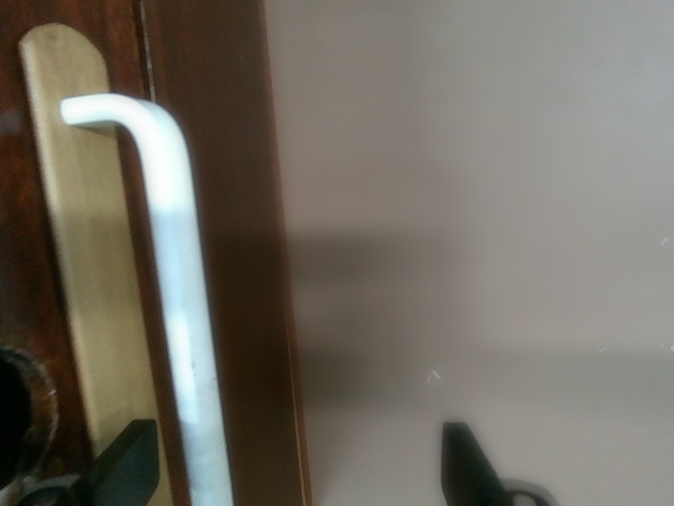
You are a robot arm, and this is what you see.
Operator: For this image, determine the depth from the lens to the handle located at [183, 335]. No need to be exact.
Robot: About 14 cm
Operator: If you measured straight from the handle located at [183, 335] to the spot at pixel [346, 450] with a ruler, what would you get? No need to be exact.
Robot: About 20 cm
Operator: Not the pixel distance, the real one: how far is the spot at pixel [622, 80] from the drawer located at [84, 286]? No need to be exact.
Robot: About 24 cm
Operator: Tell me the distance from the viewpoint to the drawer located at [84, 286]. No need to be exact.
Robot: About 14 cm
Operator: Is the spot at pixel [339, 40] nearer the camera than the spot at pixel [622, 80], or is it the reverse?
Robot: The spot at pixel [622, 80]
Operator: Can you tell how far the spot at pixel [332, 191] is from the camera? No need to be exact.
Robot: About 28 cm
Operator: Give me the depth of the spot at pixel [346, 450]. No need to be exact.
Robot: About 30 cm
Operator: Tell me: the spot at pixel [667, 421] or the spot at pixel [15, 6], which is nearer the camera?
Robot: The spot at pixel [15, 6]
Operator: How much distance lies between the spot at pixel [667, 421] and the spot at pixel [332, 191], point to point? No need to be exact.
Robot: About 21 cm
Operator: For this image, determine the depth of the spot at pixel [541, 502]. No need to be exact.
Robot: About 10 cm
